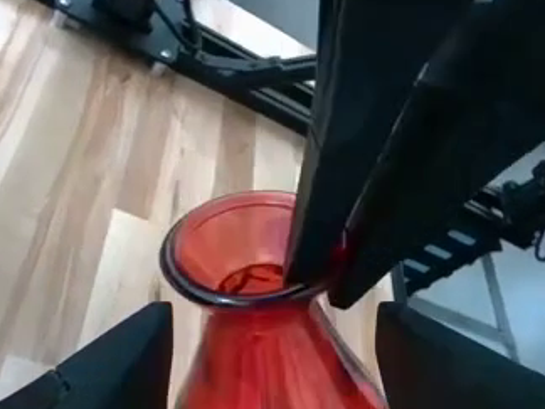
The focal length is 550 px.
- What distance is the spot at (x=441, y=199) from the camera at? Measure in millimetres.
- Close to 107 millimetres.
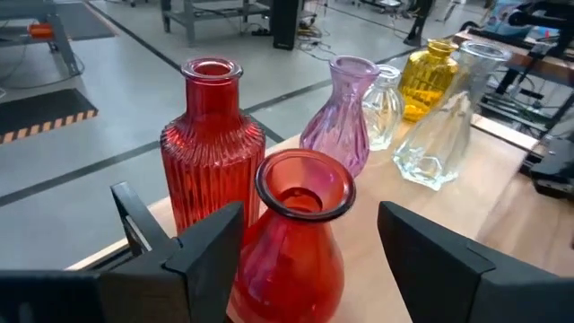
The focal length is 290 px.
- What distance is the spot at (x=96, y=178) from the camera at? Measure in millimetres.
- Close to 1528 millimetres.
